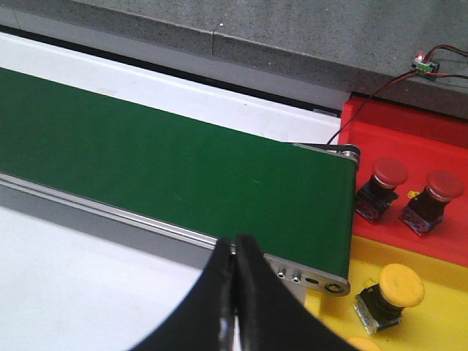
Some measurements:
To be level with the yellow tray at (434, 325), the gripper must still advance 18.4 cm.
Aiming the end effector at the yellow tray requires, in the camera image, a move down.
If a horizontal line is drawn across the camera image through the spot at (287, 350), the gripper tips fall above it.
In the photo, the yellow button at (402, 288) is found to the right of the gripper.
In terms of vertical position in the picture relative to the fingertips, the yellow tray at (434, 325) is further down.
